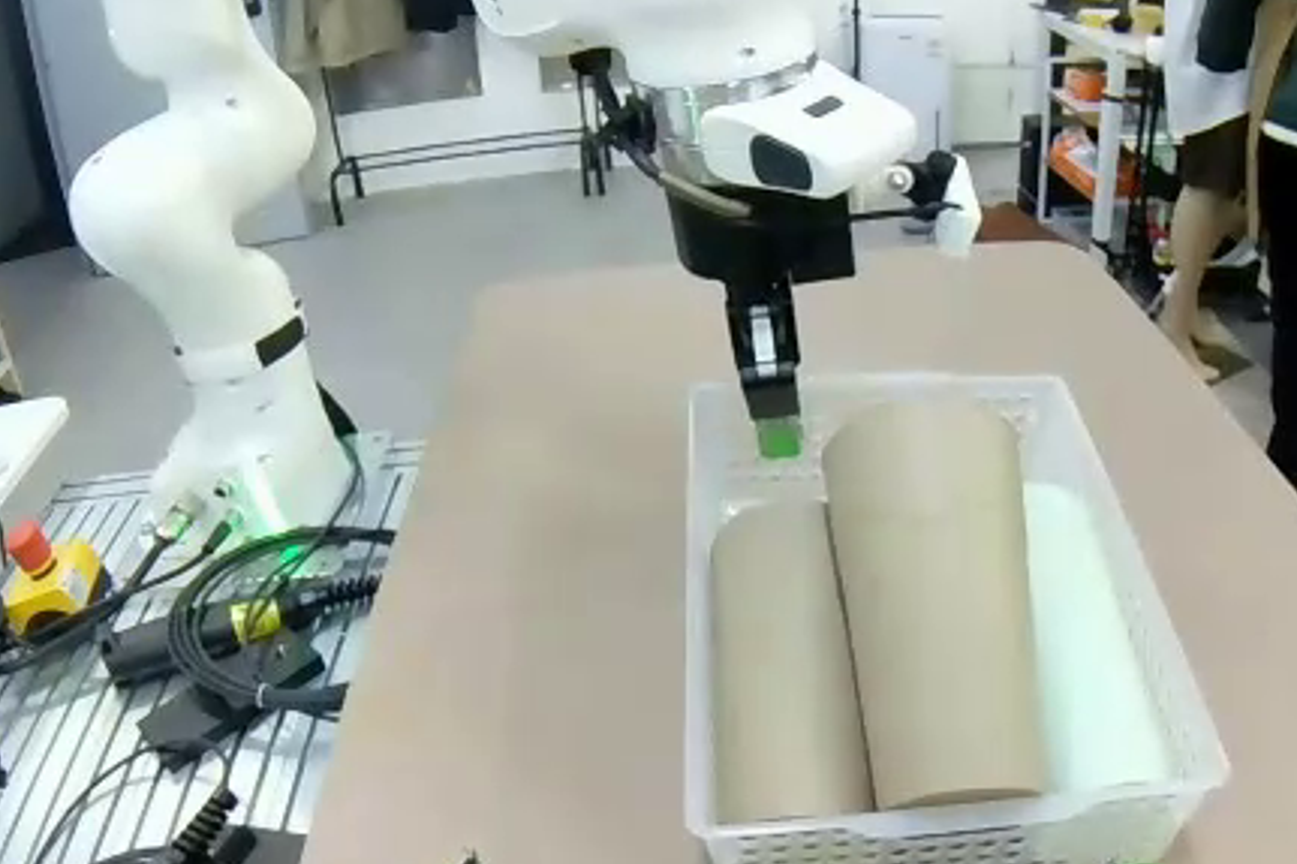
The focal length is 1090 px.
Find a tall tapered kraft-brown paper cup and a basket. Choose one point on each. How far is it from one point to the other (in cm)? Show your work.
Tall tapered kraft-brown paper cup: pixel (922, 474), depth: about 42.3 cm
Basket: pixel (1075, 829), depth: about 41.1 cm
Gap across the image: about 15.2 cm
Depth gap = 42.3 - 41.1 = 1.2 cm
Straight-line distance = sqrt(gap across the image^2 + depth gap^2) = sqrt(15.2^2 + 1.2^2) = 15.2 cm
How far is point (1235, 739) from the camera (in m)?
0.508
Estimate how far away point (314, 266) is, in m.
3.369
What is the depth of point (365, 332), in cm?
290.4
